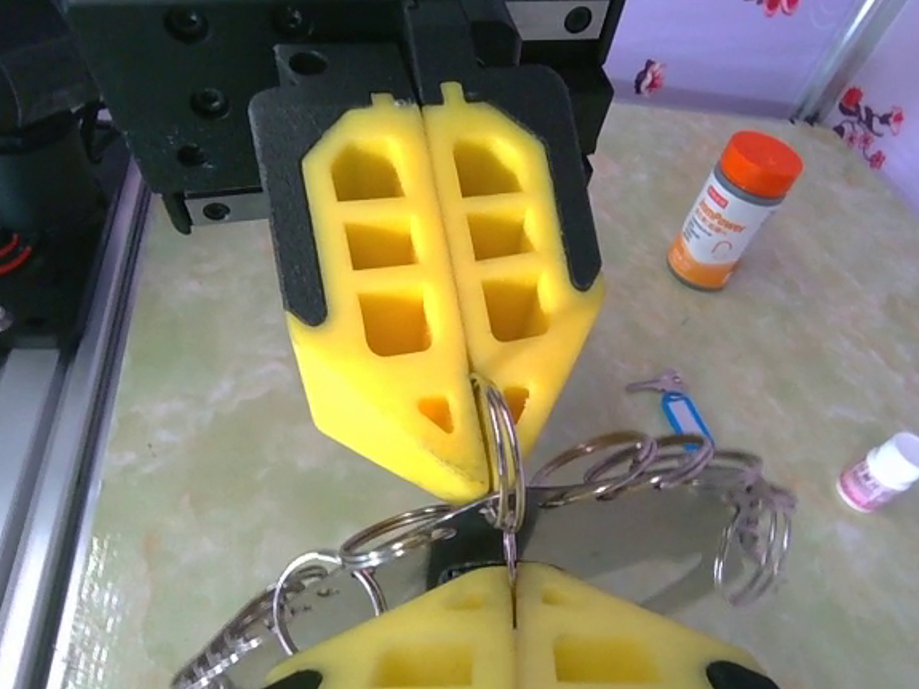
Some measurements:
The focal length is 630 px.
The approach-axis offset between the TCP and the orange-capped bottle at (758, 168) is 34.5 cm.
The approach-axis offset between the TCP and the small white bottle at (892, 465) is 22.1 cm.
In the left-right direction, the orange-capped bottle at (758, 168) is displaced from the claw by 16.4 cm right.
Aiming the end effector at the orange-capped bottle at (758, 168) requires, in the camera image, a move up.
Compared with the fingertips, the small white bottle at (892, 465) sits off to the side by 21.9 cm right.
